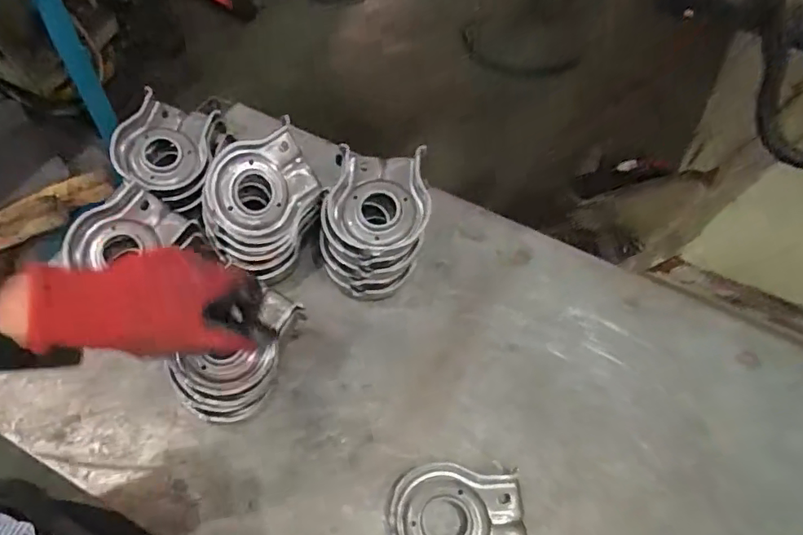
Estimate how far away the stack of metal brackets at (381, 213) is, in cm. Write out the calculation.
Edges: (374, 157), (374, 300)
Physical size ≈ 16.0 cm
Apparent size = 300 - 157 = 143 px
Focal length ≈ 530 px
Distance = focal length · physical size / apparent size = 530 · 16.0 / 143 = 59.3 cm
